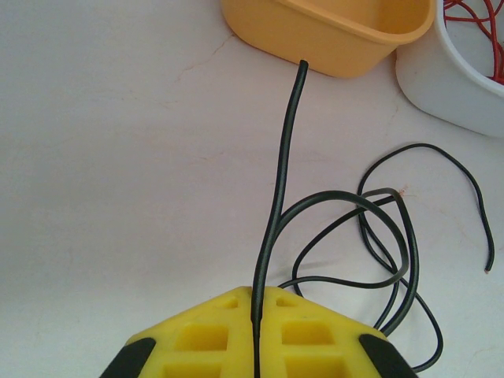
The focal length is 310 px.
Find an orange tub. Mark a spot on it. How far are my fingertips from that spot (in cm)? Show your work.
Where the fingertips would meet: at (257, 303), depth ≈ 9.4 cm
Orange tub: at (331, 35), depth ≈ 21.1 cm
Forward = object depth - fingertip depth = 21.1 - 9.4 = 11.7 cm
Right of the fingertips ≈ 5.2 cm
Down from the fingertips ≈ -14.0 cm
Total distance = sqrt(forward^2 + right^2 + down^2) = sqrt(11.7^2 + 5.2^2 + (-14.0)^2) = 19.0 cm
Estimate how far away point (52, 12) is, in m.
0.218
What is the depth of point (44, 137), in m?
0.194
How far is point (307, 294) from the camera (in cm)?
20.9
